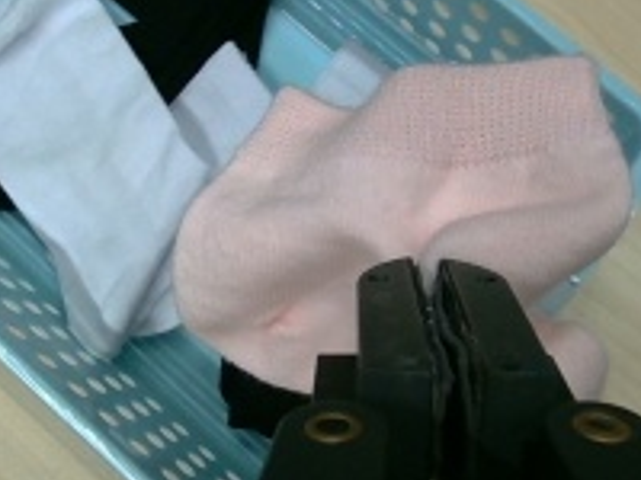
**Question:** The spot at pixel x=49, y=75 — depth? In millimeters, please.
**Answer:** 329 millimeters

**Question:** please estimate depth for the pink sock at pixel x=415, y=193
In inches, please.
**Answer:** 4.9 inches

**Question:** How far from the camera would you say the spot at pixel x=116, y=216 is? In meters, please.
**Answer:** 0.299 meters

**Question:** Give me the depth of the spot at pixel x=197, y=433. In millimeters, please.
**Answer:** 296 millimeters

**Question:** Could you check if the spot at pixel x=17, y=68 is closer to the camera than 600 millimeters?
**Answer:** yes

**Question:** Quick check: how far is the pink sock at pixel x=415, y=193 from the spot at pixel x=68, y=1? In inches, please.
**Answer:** 10.5 inches

